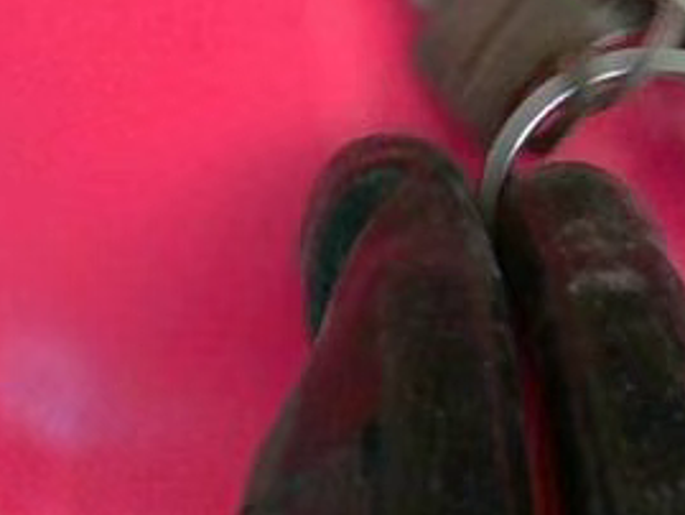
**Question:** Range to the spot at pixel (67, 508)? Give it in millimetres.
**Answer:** 120 mm

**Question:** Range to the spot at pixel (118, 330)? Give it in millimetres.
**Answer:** 117 mm

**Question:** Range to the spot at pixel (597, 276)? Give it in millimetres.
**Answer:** 70 mm

